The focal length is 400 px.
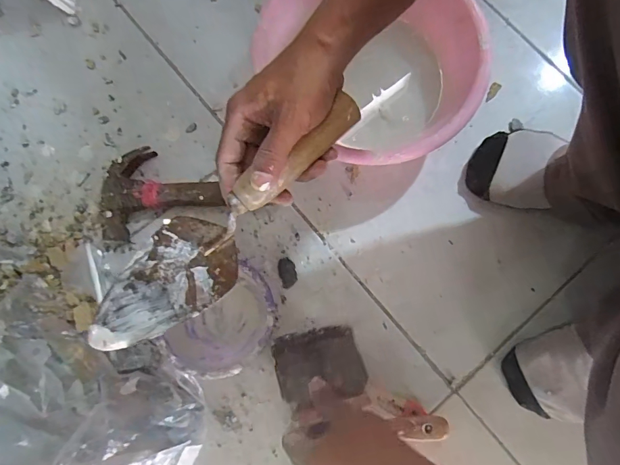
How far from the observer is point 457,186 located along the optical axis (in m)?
0.52

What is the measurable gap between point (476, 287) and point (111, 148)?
1.676 feet

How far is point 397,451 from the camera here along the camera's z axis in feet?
1.13

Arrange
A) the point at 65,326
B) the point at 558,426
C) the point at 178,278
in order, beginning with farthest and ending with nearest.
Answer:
the point at 65,326
the point at 558,426
the point at 178,278

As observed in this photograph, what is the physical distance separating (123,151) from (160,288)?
28.4 centimetres

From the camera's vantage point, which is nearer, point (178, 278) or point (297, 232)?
point (178, 278)

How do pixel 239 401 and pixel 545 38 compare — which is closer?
pixel 239 401

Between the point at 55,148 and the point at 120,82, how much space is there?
0.401ft

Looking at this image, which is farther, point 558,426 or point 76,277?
point 76,277

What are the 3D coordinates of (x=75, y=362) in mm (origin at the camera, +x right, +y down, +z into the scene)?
(-262, 146, 472)

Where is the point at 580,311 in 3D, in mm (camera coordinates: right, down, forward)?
(332, 98, 473)

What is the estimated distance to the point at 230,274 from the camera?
0.35 meters

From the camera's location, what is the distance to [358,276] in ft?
1.66

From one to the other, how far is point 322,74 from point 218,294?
0.20 m

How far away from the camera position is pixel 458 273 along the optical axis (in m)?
0.50

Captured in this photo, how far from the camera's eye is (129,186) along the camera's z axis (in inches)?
20.32

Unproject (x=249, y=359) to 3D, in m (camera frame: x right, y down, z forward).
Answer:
(-0.064, 0.138, 0.443)

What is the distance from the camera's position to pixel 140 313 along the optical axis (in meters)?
0.35

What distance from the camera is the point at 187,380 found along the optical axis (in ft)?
1.54

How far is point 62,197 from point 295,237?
12.04 inches

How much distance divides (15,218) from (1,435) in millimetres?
265

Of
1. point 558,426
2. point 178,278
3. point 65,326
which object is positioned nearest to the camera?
point 178,278

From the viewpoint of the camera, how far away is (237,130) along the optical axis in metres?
0.32
